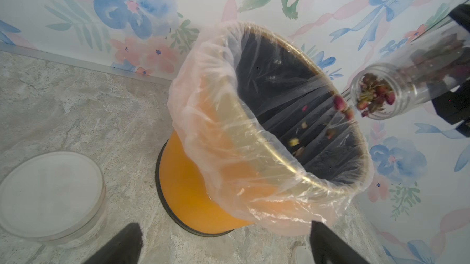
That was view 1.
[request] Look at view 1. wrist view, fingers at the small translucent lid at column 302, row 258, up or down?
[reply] Down
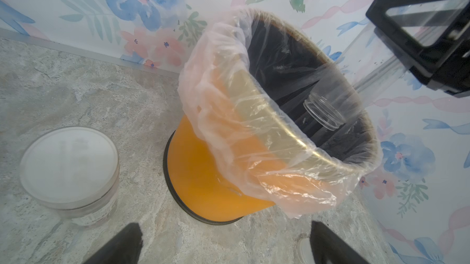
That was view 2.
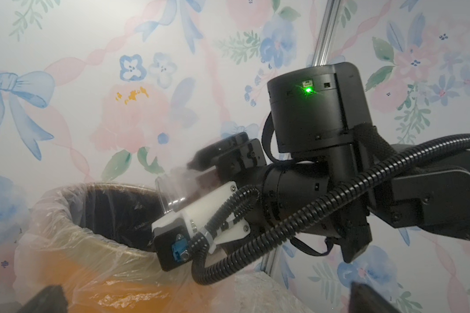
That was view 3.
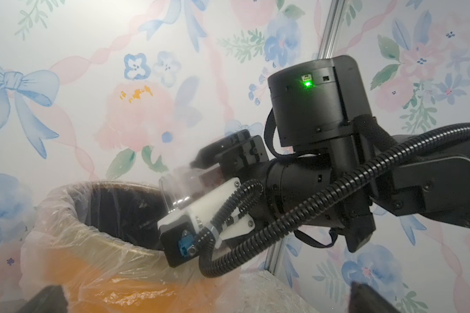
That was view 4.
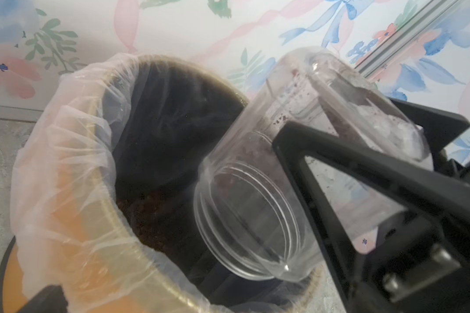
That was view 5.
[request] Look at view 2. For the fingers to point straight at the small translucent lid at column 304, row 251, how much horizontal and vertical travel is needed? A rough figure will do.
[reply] Right by 177 millimeters / down by 327 millimeters
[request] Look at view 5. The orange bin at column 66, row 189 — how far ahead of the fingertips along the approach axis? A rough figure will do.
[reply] About 59 millimeters
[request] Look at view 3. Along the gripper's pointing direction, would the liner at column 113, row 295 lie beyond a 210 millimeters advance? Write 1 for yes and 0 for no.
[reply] 0
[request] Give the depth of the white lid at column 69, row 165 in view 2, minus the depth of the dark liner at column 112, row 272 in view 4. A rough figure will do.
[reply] -126 millimeters
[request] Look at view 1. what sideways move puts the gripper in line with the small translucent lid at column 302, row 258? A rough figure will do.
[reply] Right by 176 millimeters
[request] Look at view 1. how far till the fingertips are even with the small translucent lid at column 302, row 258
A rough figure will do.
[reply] About 173 millimeters
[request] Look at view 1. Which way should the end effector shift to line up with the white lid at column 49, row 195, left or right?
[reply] Left
